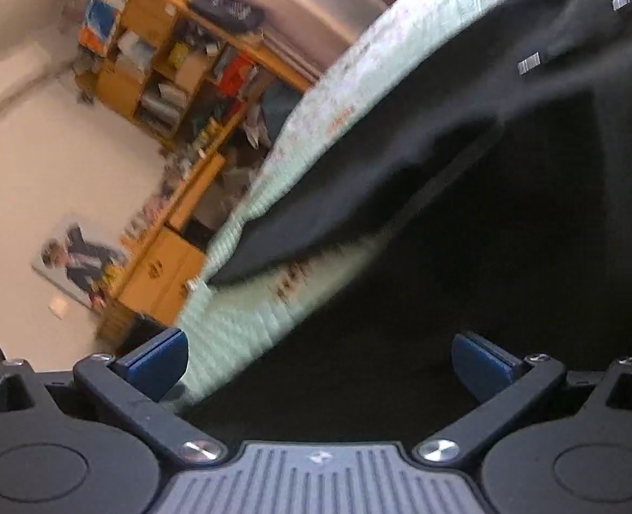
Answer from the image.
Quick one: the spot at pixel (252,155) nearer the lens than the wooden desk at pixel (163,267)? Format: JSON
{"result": false}
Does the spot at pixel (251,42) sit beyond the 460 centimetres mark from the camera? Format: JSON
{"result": false}
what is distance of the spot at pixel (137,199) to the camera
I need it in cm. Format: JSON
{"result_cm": 231.5}
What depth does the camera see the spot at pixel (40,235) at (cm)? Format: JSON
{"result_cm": 181.1}
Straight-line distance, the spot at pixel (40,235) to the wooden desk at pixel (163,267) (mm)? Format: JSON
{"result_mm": 857}
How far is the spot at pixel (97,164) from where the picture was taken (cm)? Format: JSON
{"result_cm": 223.7}
